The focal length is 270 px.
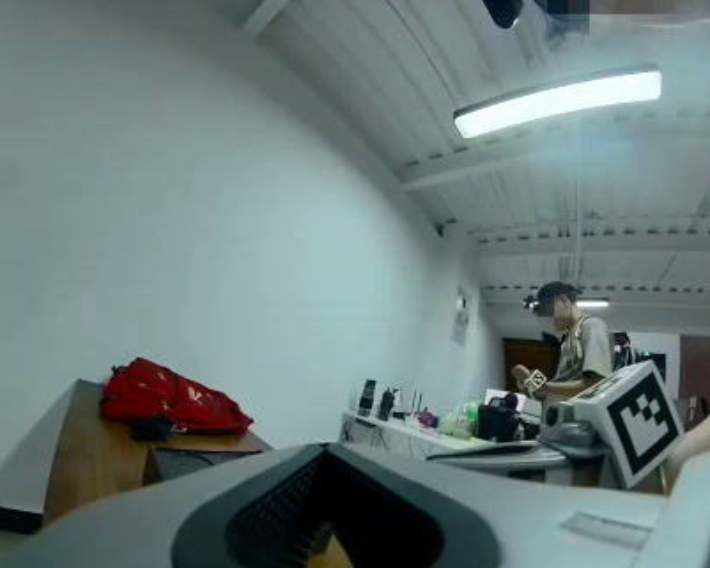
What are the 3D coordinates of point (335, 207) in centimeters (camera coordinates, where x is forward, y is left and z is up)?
(170.4, 11.8, 49.0)

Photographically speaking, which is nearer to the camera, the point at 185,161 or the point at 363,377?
the point at 185,161

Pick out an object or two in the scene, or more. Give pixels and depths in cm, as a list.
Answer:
- table (87, 464): 26.4 cm
- box (208, 455): 39.1 cm

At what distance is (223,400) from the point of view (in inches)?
33.49

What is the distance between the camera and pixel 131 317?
78.9cm

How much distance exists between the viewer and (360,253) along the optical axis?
6.127ft

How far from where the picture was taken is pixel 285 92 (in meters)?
1.46

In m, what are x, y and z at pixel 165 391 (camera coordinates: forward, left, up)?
(0.637, 0.568, -0.318)

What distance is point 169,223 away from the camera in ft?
3.04

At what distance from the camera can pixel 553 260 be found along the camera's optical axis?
3.24 metres

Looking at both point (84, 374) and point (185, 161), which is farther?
point (185, 161)

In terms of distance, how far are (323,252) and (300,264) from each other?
0.658 feet

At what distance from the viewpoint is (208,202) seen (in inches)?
41.83

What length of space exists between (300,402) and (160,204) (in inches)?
47.85

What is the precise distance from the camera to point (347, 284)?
5.735 ft

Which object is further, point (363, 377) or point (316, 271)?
point (363, 377)

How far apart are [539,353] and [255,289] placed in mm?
5292

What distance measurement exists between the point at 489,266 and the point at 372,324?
2.68m
